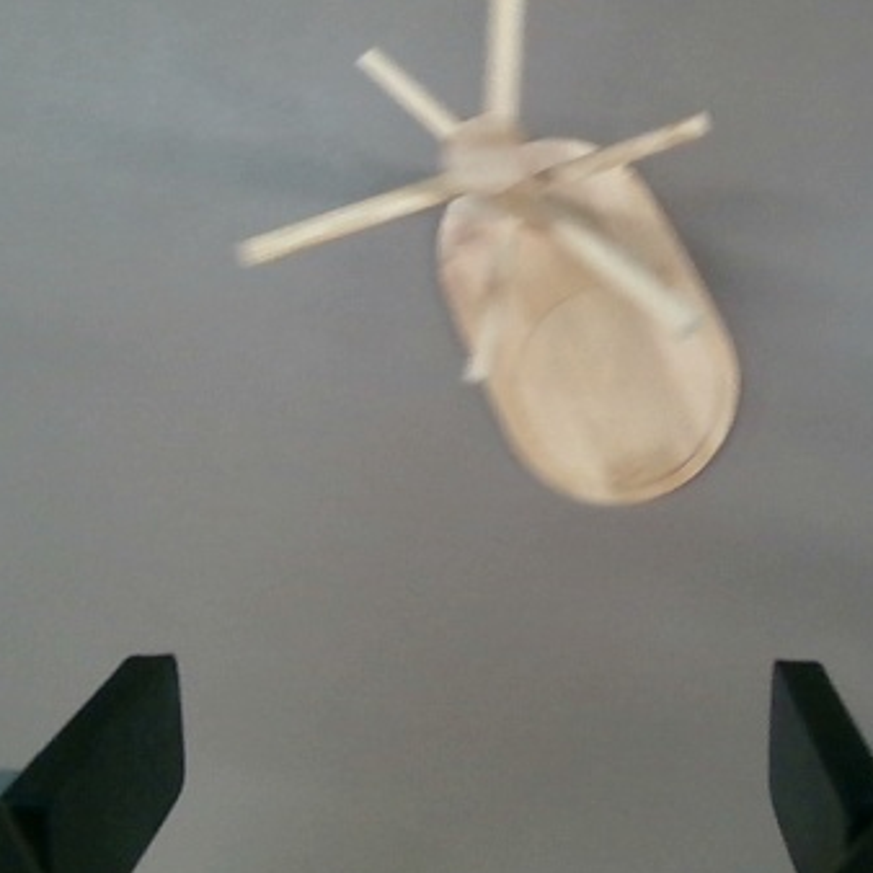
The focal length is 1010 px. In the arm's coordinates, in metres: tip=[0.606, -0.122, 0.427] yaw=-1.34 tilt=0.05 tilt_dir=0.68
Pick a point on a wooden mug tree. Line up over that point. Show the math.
Wooden mug tree: at (585, 313)
Spot straight below the gripper: (536, 412)
Gap right in the picture: about 0.029 m
Gap up in the picture: about 0.057 m
Picture right, in the arm's axes = (cos(yaw), sin(yaw)) = (cos(-1.34), sin(-1.34)) = (0.229, -0.973)
Picture up, in the arm's axes = (-sin(yaw), cos(yaw)) = (0.973, 0.229)
Move = gap right * picture right + gap up * picture up = 0.029 * (0.229, -0.973) + 0.057 * (0.973, 0.229) = (0.062, -0.015) m
New position = tip + move = (0.606, -0.122) + (0.062, -0.015) = (0.668, -0.137) m
Length of the move = sqrt(0.062^2 + (-0.015)^2) = 0.064 m
Lined up before moving (within 0.02 m)? 0.064 >= 0.02, so no
